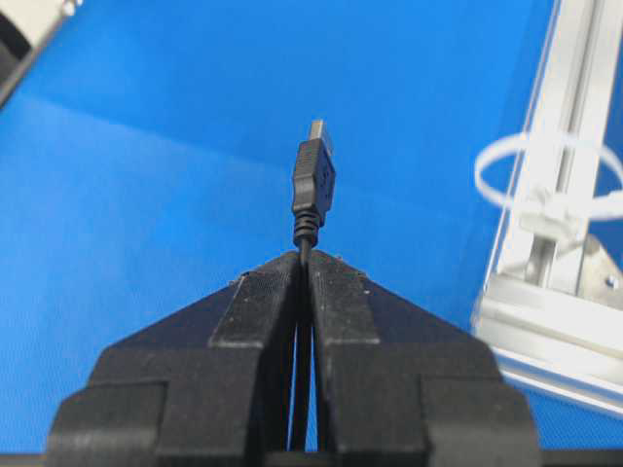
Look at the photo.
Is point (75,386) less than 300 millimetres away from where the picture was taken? Yes
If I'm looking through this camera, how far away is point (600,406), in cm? 22.1 centimetres
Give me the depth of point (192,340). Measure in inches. 3.3 inches
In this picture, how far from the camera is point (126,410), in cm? 6.9 centimetres
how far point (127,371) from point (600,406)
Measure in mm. 195 millimetres
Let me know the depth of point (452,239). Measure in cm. 26.7 centimetres
